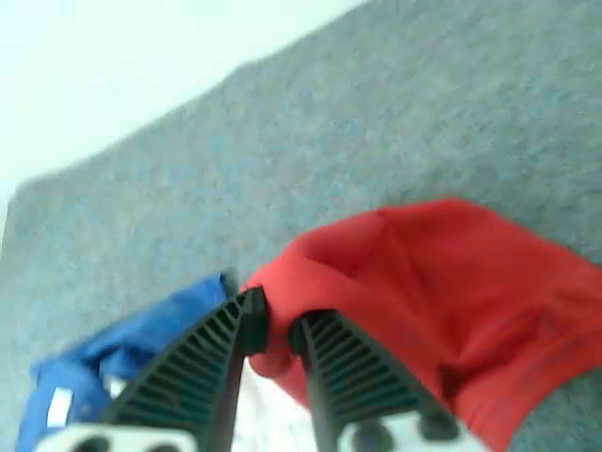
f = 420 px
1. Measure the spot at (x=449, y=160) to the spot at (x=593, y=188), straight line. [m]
0.101 metres
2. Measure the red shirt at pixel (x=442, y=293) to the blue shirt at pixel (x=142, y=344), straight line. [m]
0.215 metres
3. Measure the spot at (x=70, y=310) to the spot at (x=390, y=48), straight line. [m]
0.430 metres
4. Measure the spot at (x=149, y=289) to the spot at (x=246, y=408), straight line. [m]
0.172 metres
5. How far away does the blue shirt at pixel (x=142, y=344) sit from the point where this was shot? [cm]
31.3 centimetres
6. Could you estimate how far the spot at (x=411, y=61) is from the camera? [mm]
397 millimetres
